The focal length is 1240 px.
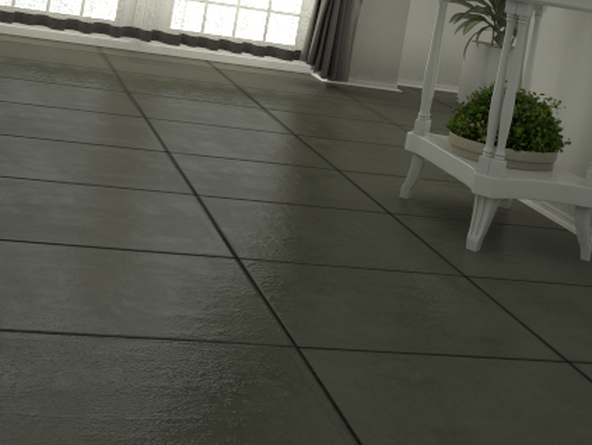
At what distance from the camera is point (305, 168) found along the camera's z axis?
4.22 meters

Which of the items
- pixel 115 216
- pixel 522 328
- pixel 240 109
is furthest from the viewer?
pixel 240 109

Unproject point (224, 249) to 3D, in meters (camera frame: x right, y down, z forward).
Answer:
(-0.17, 0.06, 3.06)

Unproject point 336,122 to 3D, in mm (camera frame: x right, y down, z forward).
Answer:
(172, -426, 5347)

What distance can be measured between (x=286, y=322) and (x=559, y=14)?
1989mm

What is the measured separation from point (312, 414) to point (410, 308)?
2.37ft

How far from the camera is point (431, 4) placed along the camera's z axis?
7086 millimetres

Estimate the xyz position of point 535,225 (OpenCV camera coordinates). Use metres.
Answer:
(0.75, 0.01, 3.89)

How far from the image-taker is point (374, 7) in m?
6.70

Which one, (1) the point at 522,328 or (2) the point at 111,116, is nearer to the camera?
(1) the point at 522,328

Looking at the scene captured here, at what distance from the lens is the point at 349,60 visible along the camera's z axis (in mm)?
6552

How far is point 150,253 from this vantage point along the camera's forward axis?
2.93 meters

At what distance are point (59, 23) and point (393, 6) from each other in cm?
180

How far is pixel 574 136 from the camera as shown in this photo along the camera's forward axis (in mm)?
3961

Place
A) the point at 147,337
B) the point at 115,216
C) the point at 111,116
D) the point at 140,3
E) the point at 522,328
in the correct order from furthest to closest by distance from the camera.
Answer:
the point at 140,3
the point at 111,116
the point at 115,216
the point at 522,328
the point at 147,337

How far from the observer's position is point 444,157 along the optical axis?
12.1 ft

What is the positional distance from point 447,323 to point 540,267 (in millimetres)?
710

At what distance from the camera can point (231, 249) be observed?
121 inches

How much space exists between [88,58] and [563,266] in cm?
335

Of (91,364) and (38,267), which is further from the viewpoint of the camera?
(38,267)

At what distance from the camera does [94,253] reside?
286cm

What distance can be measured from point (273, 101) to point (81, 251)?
114 inches

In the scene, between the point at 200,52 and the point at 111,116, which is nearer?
the point at 111,116
